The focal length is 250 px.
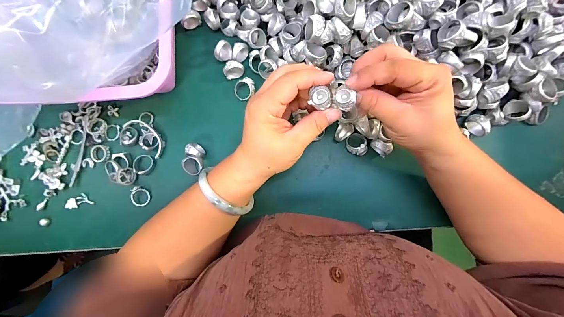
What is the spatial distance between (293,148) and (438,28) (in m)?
0.201

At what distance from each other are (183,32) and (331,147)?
25.5cm

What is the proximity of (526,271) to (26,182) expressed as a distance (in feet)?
1.924

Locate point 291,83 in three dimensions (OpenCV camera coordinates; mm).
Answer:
(8, -64, 214)

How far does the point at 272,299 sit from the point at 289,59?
0.854 ft

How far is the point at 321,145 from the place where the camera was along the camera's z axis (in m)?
0.326

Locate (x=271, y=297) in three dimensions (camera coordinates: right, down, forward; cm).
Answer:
(-0.8, 10.6, 19.0)

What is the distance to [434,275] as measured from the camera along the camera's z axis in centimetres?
21.1

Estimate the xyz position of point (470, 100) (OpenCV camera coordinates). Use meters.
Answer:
(0.215, -0.066, 0.287)

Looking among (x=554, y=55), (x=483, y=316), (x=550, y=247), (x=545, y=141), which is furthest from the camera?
(x=545, y=141)

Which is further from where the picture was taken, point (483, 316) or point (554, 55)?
point (554, 55)

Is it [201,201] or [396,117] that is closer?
[396,117]

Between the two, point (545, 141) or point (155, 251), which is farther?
point (545, 141)

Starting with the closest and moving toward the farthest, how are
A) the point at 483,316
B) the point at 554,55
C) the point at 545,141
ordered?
1. the point at 483,316
2. the point at 554,55
3. the point at 545,141

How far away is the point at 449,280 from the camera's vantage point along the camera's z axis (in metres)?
0.209

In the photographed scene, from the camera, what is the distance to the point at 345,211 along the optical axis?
32.0 cm

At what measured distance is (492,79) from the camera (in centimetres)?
28.4

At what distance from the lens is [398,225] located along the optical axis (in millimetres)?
312

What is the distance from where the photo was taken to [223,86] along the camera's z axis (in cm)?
33.8

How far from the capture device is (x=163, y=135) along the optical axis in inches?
13.17

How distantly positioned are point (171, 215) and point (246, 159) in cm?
10.5

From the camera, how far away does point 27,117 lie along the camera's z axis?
1.114 ft

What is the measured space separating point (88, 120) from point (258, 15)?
0.265 metres
